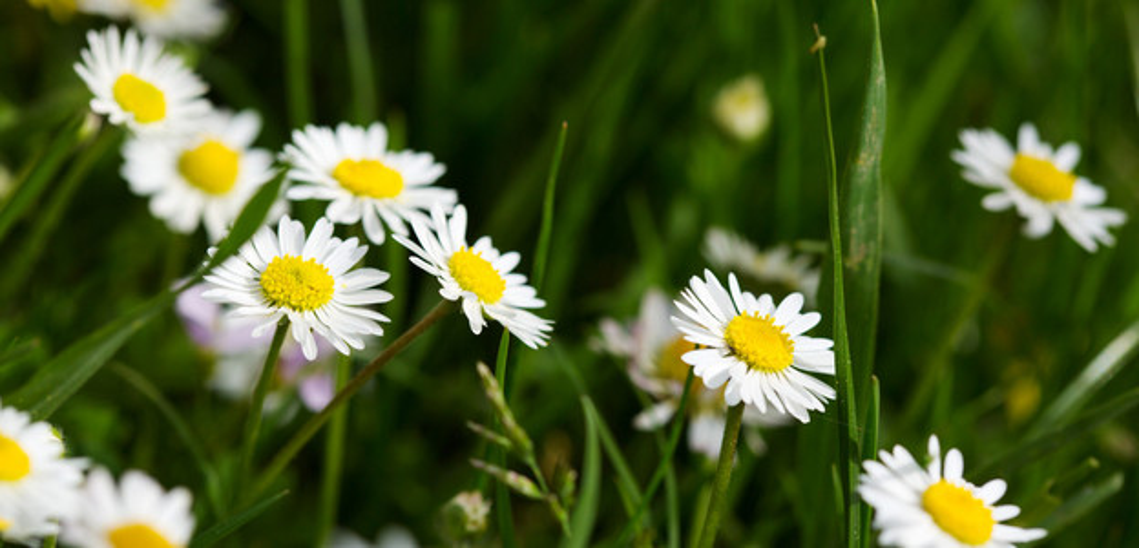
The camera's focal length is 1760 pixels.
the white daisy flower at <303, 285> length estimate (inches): 0.8
